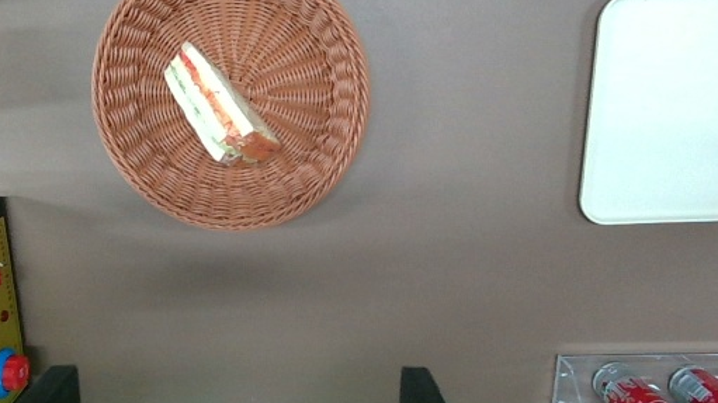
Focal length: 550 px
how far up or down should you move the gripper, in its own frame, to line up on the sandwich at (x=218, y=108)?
To line the gripper up with the sandwich at (x=218, y=108) in its own frame, it must move 7.9 cm up.
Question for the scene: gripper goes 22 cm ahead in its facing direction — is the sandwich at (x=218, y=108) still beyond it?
Yes.
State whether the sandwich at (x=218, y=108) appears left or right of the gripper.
The lateral correction needed for the sandwich at (x=218, y=108) is to the left.
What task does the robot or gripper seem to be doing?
It seems to be picking up or placing food and drink items on a table, though nothing is clearly being held right now.
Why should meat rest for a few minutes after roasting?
Resting helps the meat hold on to its juices when it is sliced.
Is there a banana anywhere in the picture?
No, there isn't one.
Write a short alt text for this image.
A top-down view of a grey surface with a sandwich in a round wicker basket, a white tray and some red cans in a clear container.
